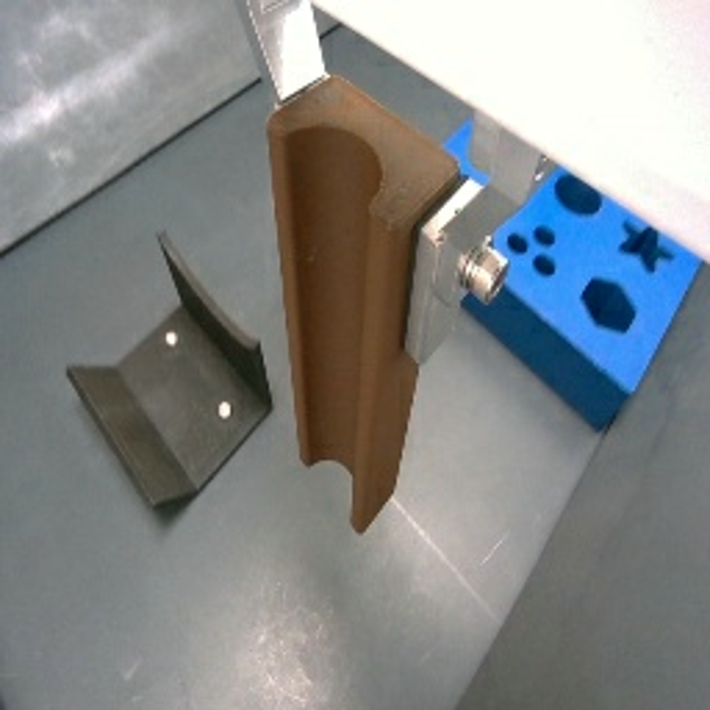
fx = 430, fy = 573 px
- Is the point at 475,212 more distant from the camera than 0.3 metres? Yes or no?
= no
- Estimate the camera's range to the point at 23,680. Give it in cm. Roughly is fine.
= 28
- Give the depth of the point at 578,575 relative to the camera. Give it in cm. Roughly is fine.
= 28
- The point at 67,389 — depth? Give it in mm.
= 366
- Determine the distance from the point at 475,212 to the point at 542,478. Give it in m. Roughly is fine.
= 0.28
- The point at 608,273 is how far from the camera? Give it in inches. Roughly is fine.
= 14
